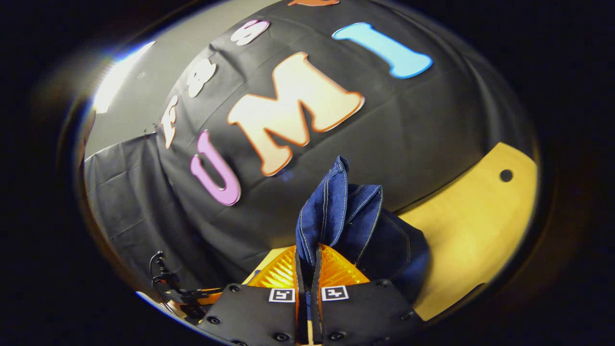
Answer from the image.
Depth of point column 285, row 138 from the viewer?
A: 31 inches
B: 17 inches
C: 5 inches
D: 9 inches
B
Depth-wise, point column 202, row 117 or point column 216, row 214: which comes first?
A: point column 216, row 214
B: point column 202, row 117
B
Please determine how far apart point column 216, row 214 and point column 334, row 228 are.
A: 7 inches
B: 27 inches
C: 4 inches
D: 14 inches
B
please estimate depth for point column 334, row 228
A: 8 inches
B: 5 inches
B
How long would a straight line from point column 231, row 240 to point column 300, row 159 be?
A: 25 inches
B: 17 inches
C: 12 inches
A
